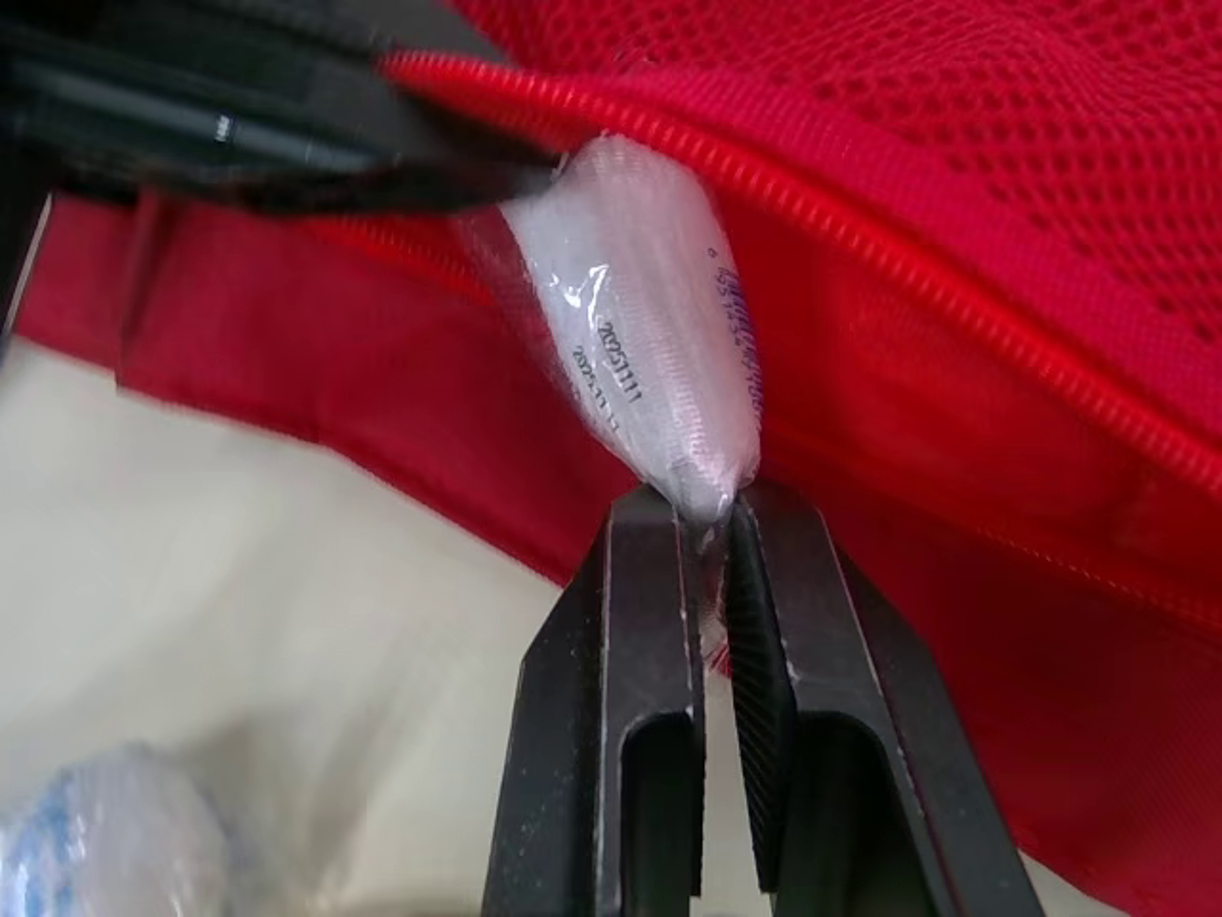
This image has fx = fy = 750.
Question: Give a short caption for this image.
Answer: Gripper holding wrapped packet by red bag

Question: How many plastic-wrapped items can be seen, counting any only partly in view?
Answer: Two plastic-wrapped items can be seen.

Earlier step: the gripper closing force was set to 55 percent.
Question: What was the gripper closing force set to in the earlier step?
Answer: It was set to 55 percent.

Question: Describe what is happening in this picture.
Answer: A black gripper holds one end of a clear-wrapped white packet with printed numbers on it, in front of an open red zipped bag with mesh, while another wrapped item lies on a pale surface at the lower left.

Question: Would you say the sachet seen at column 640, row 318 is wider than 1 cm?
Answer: yes

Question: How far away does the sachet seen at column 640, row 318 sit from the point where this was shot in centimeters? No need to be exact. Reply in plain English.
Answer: The sachet seen at column 640, row 318 sits 8 cm from the camera.

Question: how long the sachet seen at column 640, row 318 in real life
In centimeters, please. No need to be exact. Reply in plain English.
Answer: The maximum extent of the sachet seen at column 640, row 318 is roughly 4 cm.

